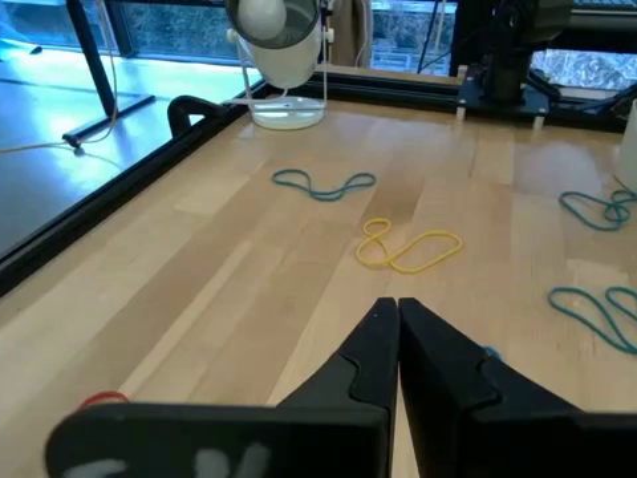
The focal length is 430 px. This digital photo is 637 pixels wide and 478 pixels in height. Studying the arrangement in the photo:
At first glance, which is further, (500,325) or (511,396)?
(500,325)

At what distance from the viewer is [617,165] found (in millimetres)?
458

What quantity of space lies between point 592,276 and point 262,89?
1.692 feet

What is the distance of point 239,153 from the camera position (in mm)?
545

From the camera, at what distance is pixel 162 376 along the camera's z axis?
28.3 cm

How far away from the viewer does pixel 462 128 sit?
0.588 meters

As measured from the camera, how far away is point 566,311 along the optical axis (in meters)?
0.312

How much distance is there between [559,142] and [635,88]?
4.63 inches

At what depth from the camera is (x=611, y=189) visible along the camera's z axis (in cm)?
44.8

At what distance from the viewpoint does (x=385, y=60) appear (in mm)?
3080

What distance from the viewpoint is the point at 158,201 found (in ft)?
1.508

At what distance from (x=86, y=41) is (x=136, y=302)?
2.946 m

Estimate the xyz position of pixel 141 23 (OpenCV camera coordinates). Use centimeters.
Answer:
(-141.5, -173.0, 352.9)

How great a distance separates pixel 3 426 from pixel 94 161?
257.0cm

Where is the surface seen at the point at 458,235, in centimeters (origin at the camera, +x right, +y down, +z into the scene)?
(13.1, -0.3, 39.3)

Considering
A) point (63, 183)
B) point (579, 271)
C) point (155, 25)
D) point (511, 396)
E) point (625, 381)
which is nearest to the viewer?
point (511, 396)

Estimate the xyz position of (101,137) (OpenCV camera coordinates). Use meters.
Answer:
(-1.374, -0.645, 2.810)

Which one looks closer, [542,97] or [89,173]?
[542,97]

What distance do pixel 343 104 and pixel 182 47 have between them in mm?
3383

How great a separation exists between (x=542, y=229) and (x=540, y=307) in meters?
0.109

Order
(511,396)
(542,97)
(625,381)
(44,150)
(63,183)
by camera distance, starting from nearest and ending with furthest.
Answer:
(511,396)
(625,381)
(542,97)
(63,183)
(44,150)

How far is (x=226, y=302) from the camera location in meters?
0.337

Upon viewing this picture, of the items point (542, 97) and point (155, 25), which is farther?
point (155, 25)
